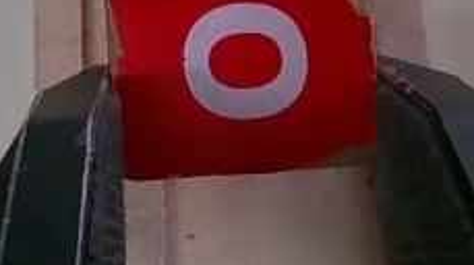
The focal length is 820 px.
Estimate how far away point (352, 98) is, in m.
0.093
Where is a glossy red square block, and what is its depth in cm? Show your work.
Position in the image: (245, 56)
Opposite edges: (115, 54), (370, 29)
Apparent size = √((370 - 115)² + (54 - 29)²) = 256 px
True size ≈ 3.0 cm
Distance = focal length · true size / apparent size = 820 · 3.0 / 256 = 9.6 cm
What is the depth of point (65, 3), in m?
0.133
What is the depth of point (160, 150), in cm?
9.3
